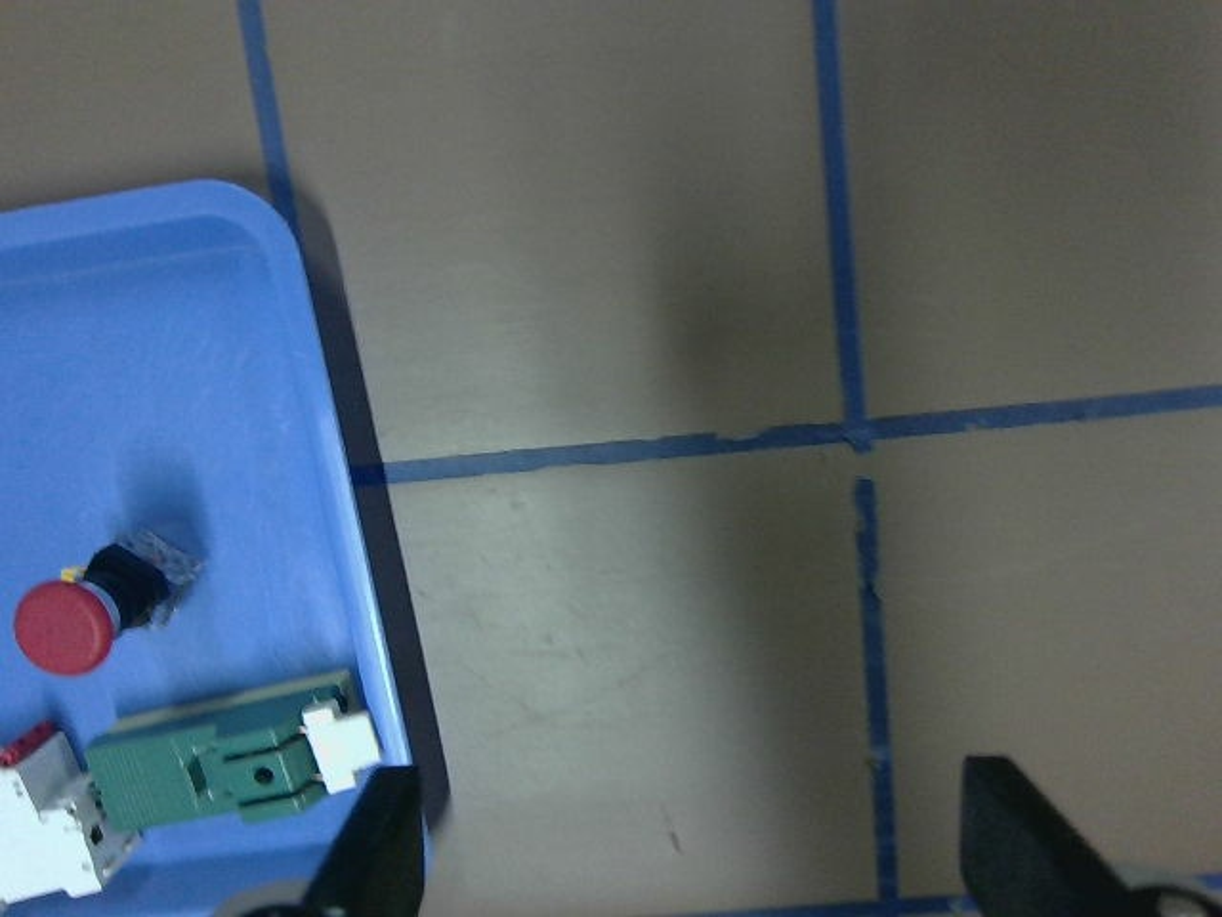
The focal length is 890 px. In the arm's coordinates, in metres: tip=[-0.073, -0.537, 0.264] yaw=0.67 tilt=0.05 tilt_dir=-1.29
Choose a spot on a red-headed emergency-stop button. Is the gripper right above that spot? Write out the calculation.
Red-headed emergency-stop button: at (65, 625)
Where the gripper would land: (657, 500)
Error right in the image ≈ -0.233 m
Error up in the image ≈ -0.032 m
Image right, in the arm's axes = (cos(yaw), sin(yaw)) = (cos(0.67), sin(0.67)) = (0.784, 0.621)
Image up, in the arm's axes = (-sin(yaw), cos(yaw)) = (-0.621, 0.784)
Move = error right × image right + error up × image up = -0.233 × (0.784, 0.621) + (-0.032) × (-0.621, 0.784) = (-0.163, -0.170) m
Goal = tip + move = (-0.073, -0.537) + (-0.163, -0.170) = (-0.236, -0.707) m
Length of the move = √((-0.163)² + (-0.170)²) = 0.236 m
Lined up (within 0.02 m)? 0.236 ≥ 0.02, so no
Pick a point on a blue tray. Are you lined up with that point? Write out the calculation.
Blue tray: at (167, 409)
Where the gripper would land: (657, 500)
Error right in the image ≈ -0.223 m
Error up in the image ≈ 0.045 m
Image right, in the arm's axes = (cos(yaw), sin(yaw)) = (cos(0.67), sin(0.67)) = (0.784, 0.621)
Image up, in the arm's axes = (-sin(yaw), cos(yaw)) = (-0.621, 0.784)
Move = error right × image right + error up × image up = -0.223 × (0.784, 0.621) + 0.045 × (-0.621, 0.784) = (-0.203, -0.103) m
Goal = tip + move = (-0.073, -0.537) + (-0.203, -0.103) = (-0.276, -0.640) m
Length of the move = √((-0.203)² + (-0.103)²) = 0.228 m
Lined up (within 0.02 m)? 0.228 ≥ 0.02, so no
